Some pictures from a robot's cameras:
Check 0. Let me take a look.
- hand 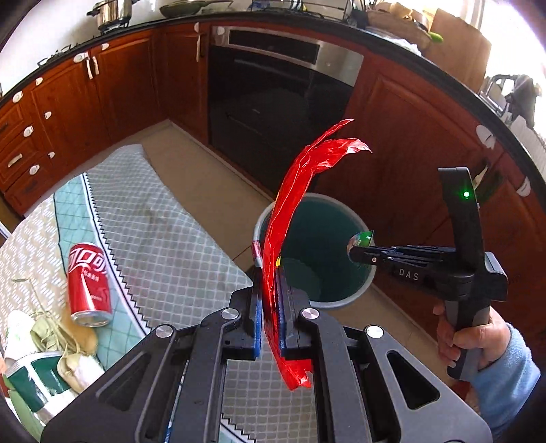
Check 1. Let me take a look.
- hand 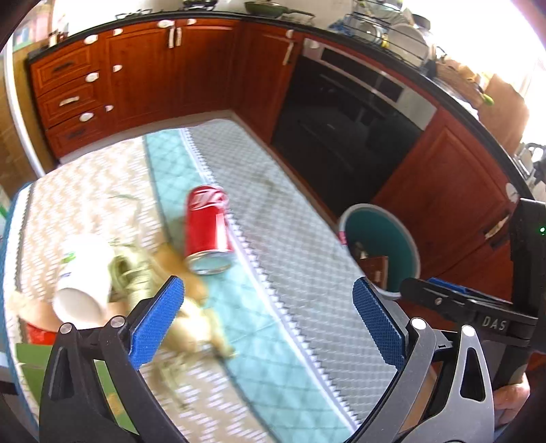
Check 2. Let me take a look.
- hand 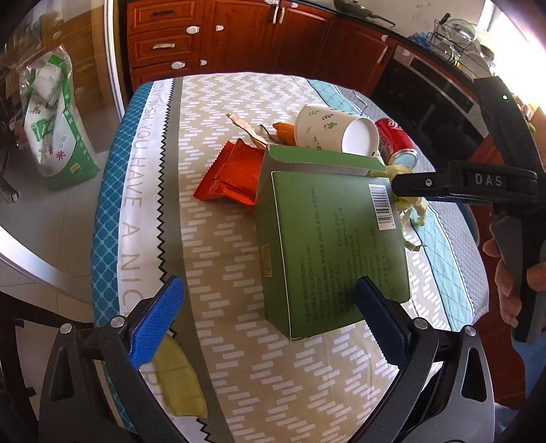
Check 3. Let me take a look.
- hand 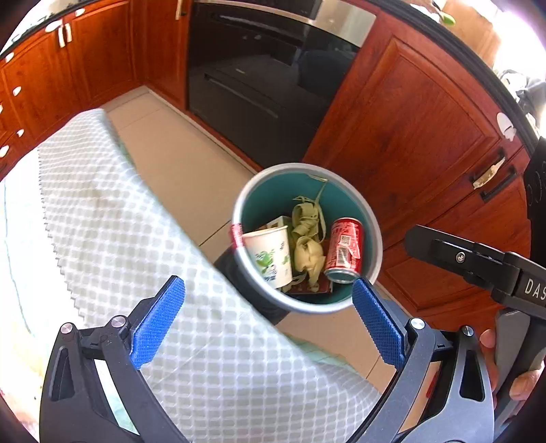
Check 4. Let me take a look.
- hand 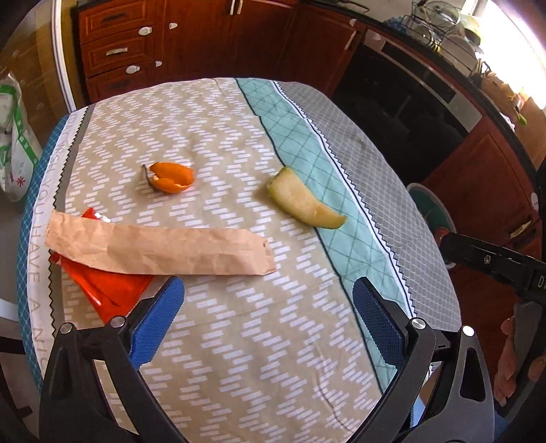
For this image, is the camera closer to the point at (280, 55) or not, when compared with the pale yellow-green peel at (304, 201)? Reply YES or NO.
NO
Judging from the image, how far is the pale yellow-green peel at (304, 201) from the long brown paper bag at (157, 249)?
15.3 centimeters
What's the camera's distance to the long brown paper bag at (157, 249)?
13.8 centimeters
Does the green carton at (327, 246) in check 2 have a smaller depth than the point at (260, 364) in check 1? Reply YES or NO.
YES
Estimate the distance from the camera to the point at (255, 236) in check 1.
28.3 centimeters
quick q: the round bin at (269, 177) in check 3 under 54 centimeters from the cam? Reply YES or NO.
YES
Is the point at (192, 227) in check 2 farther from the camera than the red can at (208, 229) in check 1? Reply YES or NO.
NO
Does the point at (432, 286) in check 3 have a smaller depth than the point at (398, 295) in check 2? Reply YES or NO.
NO
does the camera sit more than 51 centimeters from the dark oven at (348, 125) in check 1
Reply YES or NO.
YES
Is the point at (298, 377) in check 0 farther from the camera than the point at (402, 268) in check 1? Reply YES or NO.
NO
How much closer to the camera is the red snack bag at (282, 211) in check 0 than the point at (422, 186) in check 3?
27.5 centimeters
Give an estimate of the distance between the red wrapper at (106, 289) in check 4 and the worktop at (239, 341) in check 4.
11.3 centimeters
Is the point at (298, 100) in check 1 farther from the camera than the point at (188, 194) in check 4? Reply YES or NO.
YES
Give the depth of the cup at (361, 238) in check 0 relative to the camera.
23.1 centimeters
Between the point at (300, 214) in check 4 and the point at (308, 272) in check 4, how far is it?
6.1 centimeters
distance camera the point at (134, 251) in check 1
21.3 centimeters
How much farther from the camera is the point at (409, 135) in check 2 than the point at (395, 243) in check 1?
27.3 centimeters
